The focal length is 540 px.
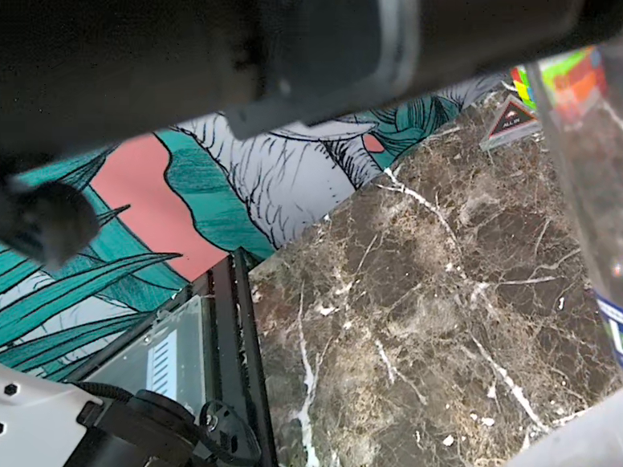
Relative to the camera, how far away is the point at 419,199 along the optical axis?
537 millimetres

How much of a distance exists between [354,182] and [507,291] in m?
0.31

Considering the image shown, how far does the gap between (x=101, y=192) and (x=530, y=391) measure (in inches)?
18.76

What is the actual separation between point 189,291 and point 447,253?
0.34 metres

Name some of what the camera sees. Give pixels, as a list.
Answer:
- label (610, 437)

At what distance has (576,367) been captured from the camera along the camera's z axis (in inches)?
12.89

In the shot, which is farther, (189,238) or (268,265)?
(189,238)

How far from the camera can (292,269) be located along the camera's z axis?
0.60 metres

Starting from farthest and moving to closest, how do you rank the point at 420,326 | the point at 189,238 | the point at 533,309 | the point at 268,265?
the point at 189,238
the point at 268,265
the point at 420,326
the point at 533,309

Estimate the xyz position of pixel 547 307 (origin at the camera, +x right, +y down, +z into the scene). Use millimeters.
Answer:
(173, 52, 367)

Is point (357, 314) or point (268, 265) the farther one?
point (268, 265)

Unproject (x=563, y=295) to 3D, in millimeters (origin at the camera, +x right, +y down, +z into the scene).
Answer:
(185, 43, 365)

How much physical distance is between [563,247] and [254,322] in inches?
12.60

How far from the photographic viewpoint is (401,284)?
481 millimetres

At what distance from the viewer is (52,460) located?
1.091 ft

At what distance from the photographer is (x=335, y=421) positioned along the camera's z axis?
0.43 m

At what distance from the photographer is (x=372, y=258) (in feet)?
1.73

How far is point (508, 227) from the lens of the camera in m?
0.44
